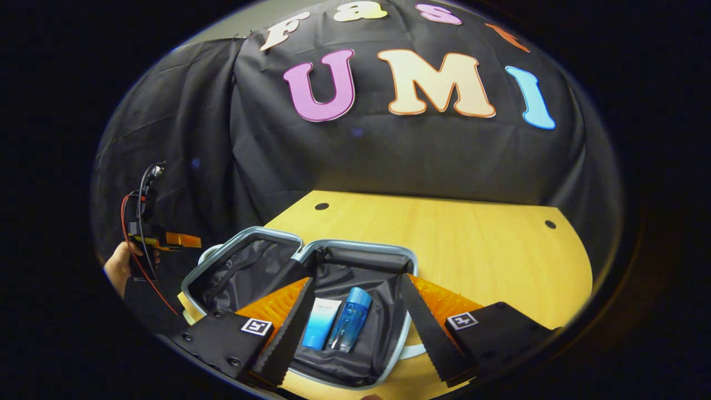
### Not the pixel distance, the real one: how far is the surface at (375, 189) from the surface at (301, 84)? I need it in centimetres.
The direct distance between the surface at (375, 189) and the surface at (301, 84) works out to 58.1 cm.

### Point to the white-and-blue tube, then give the depth in centimetres. Don't guess: give 'skip' if it isn't shown.
(321, 324), 22.8 cm

### camera distance: the surface at (437, 170) less than the surface at (250, 209)? Write 1 for yes and 0 for no.
1

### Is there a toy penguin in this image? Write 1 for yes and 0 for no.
0

### Is the surface at (474, 224) nearer to the camera than the open suitcase at (355, 249), or the other way round? Don't guess: give 'skip' if it isn't shown.
Of the open suitcase at (355, 249) and the surface at (474, 224), the one in front from the camera's view is the open suitcase at (355, 249).

### Find a blue bottle. Give the pixel, then the depth in centimetres. Don't guess: give 'skip' if it isn't shown.
(350, 319), 23.3 cm

### Range to the wooden table at (471, 244)? I need it in centimetres. Don't guess: give 'skip' if it isn't shown.
The camera's distance to the wooden table at (471, 244) comes out to 39.8 cm.

